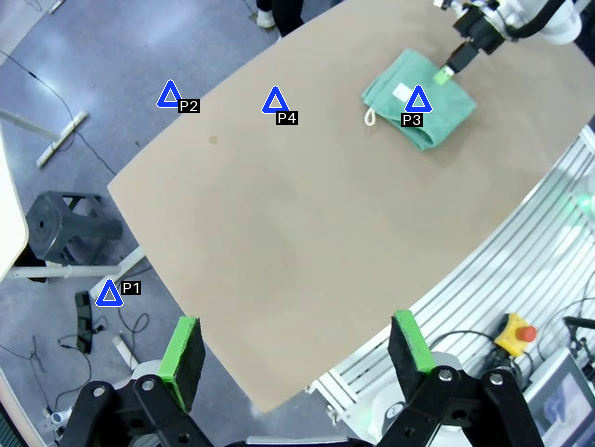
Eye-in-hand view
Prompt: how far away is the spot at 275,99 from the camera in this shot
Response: 65.6 cm

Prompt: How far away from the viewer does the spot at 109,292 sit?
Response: 161.0 cm

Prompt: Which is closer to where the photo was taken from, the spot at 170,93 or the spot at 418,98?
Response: The spot at 418,98

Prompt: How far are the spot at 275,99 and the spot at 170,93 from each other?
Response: 130.0 cm

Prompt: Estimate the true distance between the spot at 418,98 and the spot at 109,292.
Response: 171.8 cm

